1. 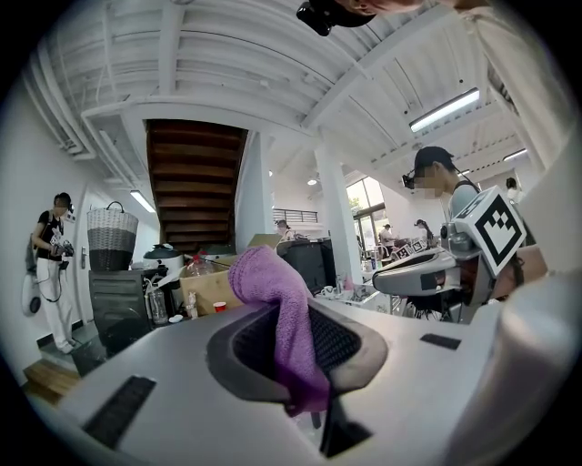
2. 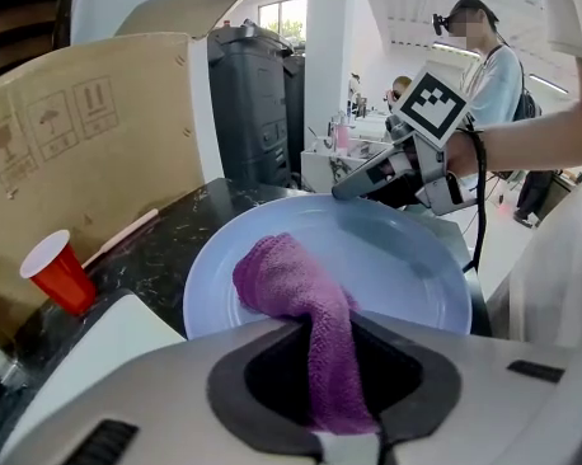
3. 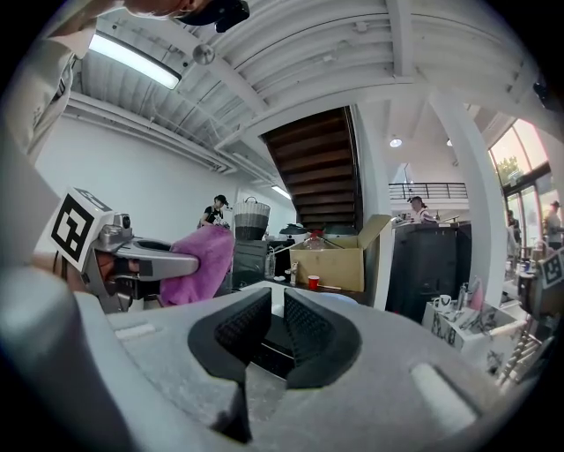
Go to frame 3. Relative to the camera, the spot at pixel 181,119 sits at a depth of 1.51 m.
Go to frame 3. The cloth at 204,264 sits 0.17 m from the camera.
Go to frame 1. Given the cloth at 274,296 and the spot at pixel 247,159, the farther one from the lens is the spot at pixel 247,159.
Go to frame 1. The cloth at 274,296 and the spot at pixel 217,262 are 1.26 m apart.
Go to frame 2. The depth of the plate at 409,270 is 0.18 m.
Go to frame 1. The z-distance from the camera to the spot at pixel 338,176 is 1.68 m.
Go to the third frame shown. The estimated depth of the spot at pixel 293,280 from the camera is 0.94 m.
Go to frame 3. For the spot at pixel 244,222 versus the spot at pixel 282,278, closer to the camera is the spot at pixel 282,278.
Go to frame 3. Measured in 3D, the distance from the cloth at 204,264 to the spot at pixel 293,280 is 0.89 m.
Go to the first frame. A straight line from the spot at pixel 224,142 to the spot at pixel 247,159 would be 0.44 m long.
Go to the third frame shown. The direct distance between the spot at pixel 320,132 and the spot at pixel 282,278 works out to 1.96 m.
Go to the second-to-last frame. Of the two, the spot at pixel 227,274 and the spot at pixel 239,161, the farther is the spot at pixel 239,161.
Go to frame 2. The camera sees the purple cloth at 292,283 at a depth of 0.10 m.
